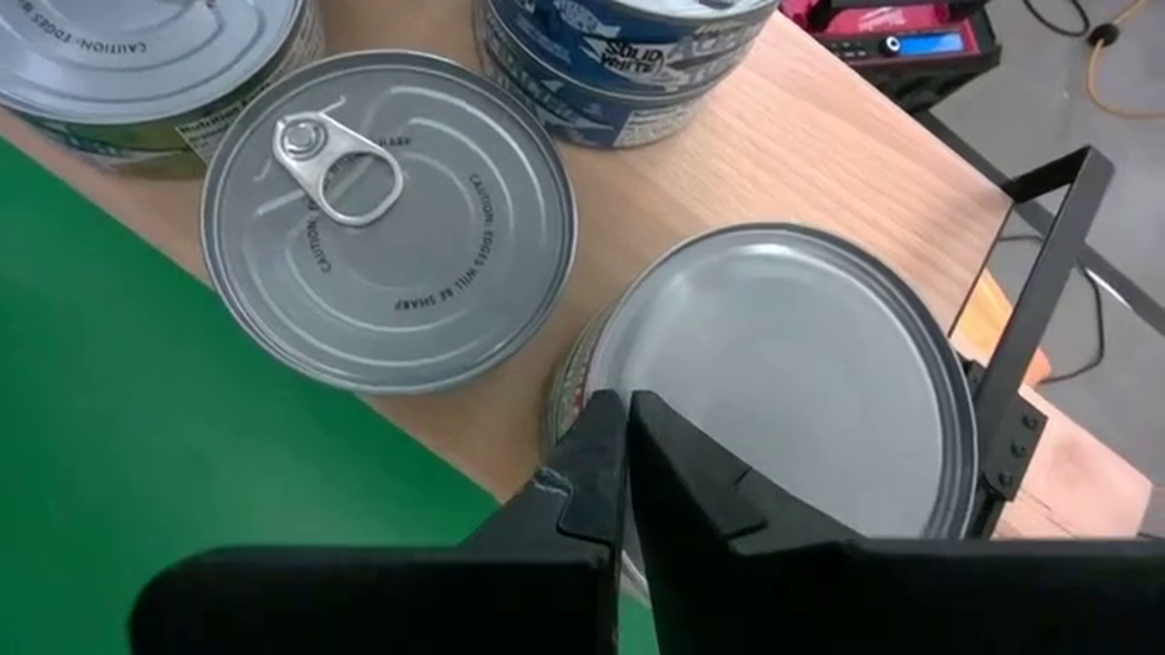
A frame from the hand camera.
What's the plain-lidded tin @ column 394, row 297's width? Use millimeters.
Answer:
approximately 85 millimeters
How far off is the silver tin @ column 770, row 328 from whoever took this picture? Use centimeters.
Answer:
approximately 12.6 centimeters
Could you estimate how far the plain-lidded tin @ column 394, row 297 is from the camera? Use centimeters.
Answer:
approximately 13.5 centimeters
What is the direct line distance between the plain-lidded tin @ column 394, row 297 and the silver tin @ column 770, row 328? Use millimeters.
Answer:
approximately 84 millimeters
